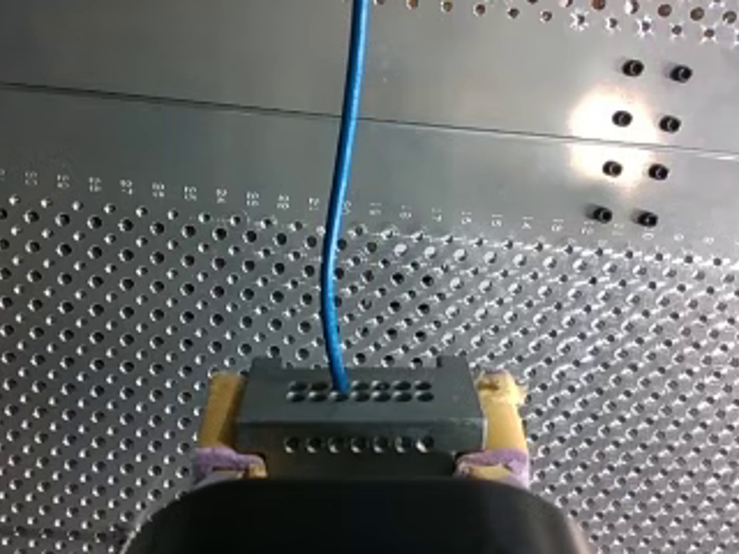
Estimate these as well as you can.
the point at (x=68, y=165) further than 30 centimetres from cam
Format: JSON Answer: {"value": true}
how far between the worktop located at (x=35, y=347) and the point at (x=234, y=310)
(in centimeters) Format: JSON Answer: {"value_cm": 13.9}
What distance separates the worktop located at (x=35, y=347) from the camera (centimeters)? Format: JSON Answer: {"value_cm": 47.3}
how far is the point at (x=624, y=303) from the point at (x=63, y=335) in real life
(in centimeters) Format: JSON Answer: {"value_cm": 38.6}
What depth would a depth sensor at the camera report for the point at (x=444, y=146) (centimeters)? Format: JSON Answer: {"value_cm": 44.8}
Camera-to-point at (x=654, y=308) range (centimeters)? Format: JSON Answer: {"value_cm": 48.5}
